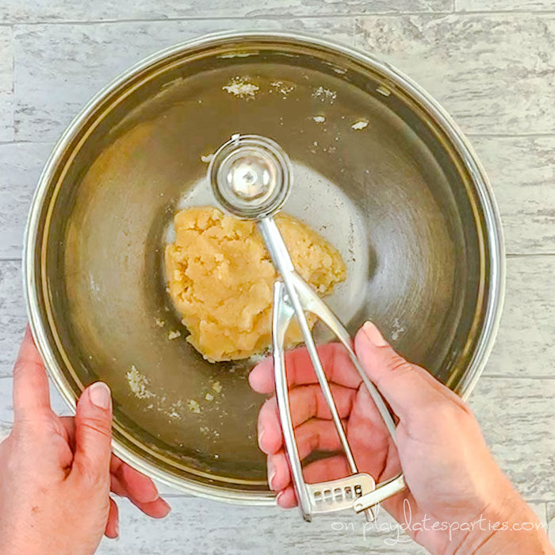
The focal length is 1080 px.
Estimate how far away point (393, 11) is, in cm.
67.6
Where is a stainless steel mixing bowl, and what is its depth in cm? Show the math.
Location: (338, 191)
Edge pixels: (32, 326), (468, 151)
Size in the image = √((468 - 32)² + (326 - 151)²) = 470 px
Actual size ≈ 26.8 cm
Distance = focal length × actual size / size in the image = 1080 × 26.8 / 470 = 61.6 cm
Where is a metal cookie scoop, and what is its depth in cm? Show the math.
Location: (262, 198)
Edge pixels: (236, 135), (369, 518)
Size in the image = √((369 - 236)² + (518 - 135)²) = 405 px
Actual size ≈ 21.8 cm
Distance = focal length × actual size / size in the image = 1080 × 21.8 / 405 = 58.1 cm
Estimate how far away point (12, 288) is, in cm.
68.3
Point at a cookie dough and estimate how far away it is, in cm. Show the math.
Location: (238, 280)
Edge pixels: (170, 292), (341, 259)
Size in the image = √((341 - 170)² + (292 - 259)²) = 174 px
Actual size ≈ 10.2 cm
Distance = focal length × actual size / size in the image = 1080 × 10.2 / 174 = 63.3 cm
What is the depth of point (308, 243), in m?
0.640
